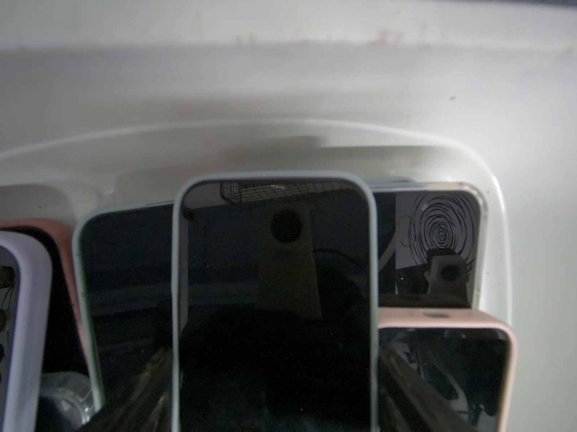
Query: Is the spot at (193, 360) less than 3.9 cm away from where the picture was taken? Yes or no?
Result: no
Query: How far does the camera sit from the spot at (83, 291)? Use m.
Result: Around 0.08 m.
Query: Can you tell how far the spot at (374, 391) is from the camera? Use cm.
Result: That's 8 cm.
